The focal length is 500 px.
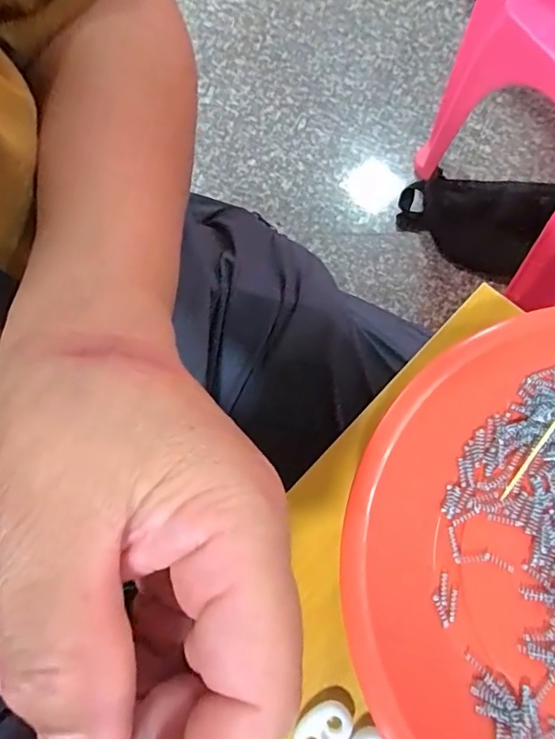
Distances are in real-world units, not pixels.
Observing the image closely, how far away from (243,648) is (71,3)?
23.4 cm

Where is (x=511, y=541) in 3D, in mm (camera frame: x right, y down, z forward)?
(90, 66, 182)

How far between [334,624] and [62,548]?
0.13 metres

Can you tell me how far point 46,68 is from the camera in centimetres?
20.3

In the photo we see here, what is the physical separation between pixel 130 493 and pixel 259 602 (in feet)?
0.11

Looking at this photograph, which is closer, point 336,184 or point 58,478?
point 58,478

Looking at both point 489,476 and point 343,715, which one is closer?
point 343,715

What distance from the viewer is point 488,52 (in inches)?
23.08

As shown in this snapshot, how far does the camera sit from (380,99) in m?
0.95

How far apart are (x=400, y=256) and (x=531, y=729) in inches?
30.31

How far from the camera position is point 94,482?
102mm

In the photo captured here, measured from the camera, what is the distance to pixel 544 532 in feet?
0.59

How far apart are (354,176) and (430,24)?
0.40 meters

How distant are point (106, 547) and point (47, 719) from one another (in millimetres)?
32

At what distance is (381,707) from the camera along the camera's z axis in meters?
0.15

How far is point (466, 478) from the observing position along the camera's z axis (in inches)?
7.53

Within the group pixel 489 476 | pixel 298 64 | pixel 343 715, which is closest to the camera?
pixel 343 715

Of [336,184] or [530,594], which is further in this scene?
[336,184]

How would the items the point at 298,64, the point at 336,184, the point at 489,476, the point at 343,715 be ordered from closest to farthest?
the point at 343,715 < the point at 489,476 < the point at 336,184 < the point at 298,64

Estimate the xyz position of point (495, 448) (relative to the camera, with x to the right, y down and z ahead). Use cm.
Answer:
(8.8, 3.2, 19.4)

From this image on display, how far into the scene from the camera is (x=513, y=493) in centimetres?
18.6

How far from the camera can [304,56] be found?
1.00 meters

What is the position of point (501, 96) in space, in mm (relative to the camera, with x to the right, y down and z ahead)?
(416, -503, 922)
